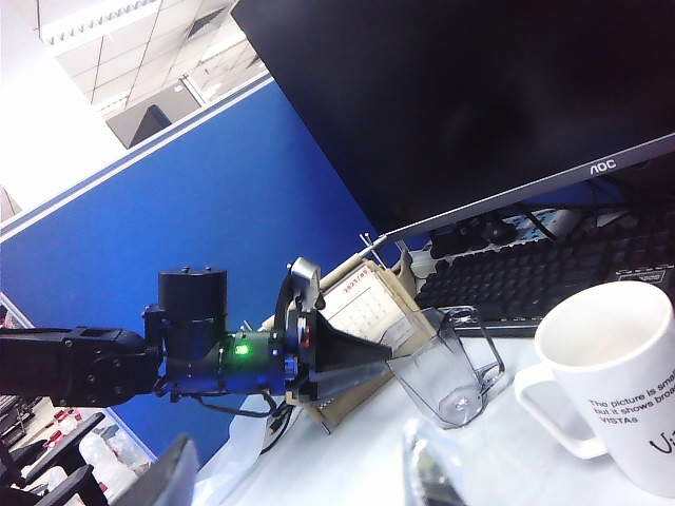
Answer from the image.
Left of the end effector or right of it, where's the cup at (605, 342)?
That's right.

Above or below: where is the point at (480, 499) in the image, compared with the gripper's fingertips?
In the image, the point at (480, 499) is below the gripper's fingertips.

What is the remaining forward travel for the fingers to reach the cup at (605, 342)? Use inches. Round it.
Approx. 8 inches.

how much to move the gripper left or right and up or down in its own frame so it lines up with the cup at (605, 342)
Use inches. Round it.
Go 7 inches to the right and 6 inches down.

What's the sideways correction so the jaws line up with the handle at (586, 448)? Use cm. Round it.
Around 19 centimeters to the right.

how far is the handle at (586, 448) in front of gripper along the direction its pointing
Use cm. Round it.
Roughly 17 centimeters ahead of the tips.

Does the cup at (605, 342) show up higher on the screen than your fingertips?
Yes.

